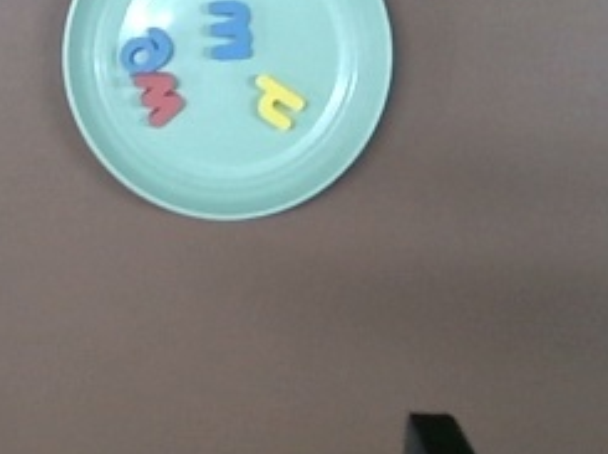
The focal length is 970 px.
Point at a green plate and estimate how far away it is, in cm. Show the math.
Position in the image: (222, 142)
Opposite edges: (63, 55), (390, 55)
Size in pixels = 390 − 63 = 327 px
True size ≈ 20.0 cm
Depth = focal length × true size / size in pixels = 970 × 20.0 / 327 = 59.3 cm
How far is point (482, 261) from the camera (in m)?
0.613
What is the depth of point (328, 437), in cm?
62.0
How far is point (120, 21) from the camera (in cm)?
60.5
